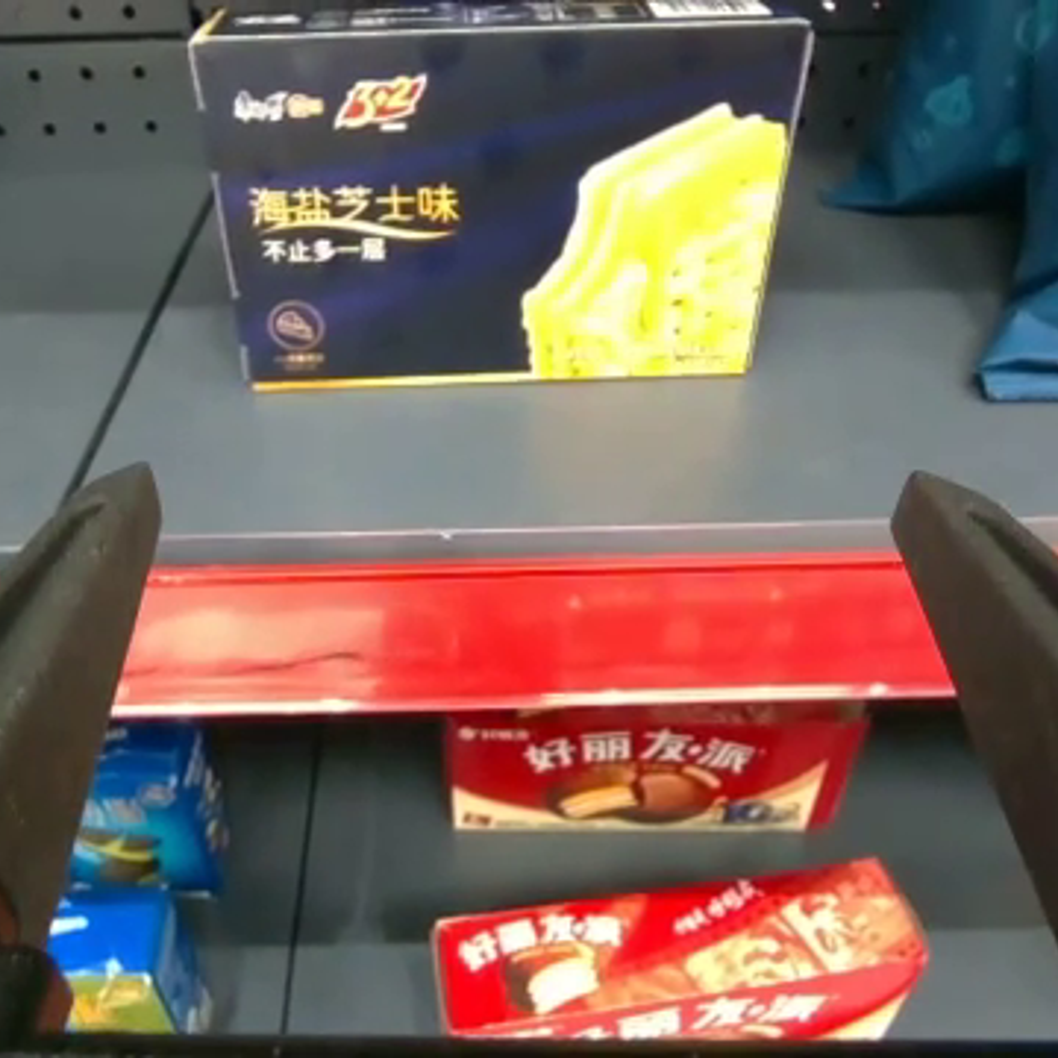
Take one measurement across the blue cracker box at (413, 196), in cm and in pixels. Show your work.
Actual span ≈ 17.9 cm
Opposite edges: (213, 196), (783, 196)
Span in the image = 783 − 213 = 570 px
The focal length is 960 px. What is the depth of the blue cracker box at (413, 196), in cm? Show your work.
Distance = focal length × actual span ÷ span in the image = 960 × 17.9 ÷ 570 = 30.1 cm
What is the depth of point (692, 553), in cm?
26.7
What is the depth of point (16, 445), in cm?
30.6
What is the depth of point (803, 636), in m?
0.27
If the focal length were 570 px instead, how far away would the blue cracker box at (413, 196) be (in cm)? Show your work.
Distance = focal length × actual span ÷ span in the image = 570 × 17.9 ÷ 570 = 17.9 cm
